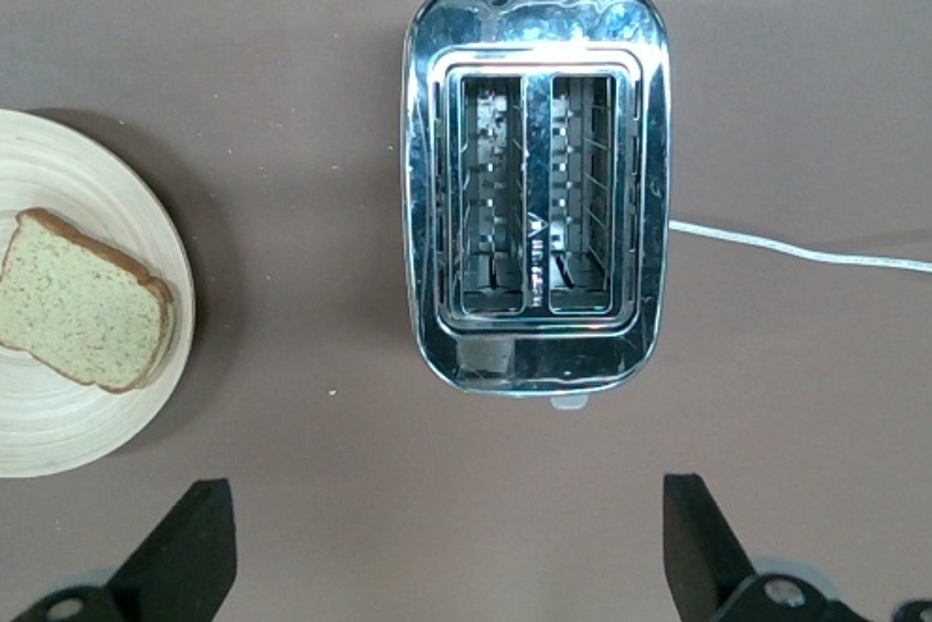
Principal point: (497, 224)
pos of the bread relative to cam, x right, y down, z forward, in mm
(-333, 64, 571)
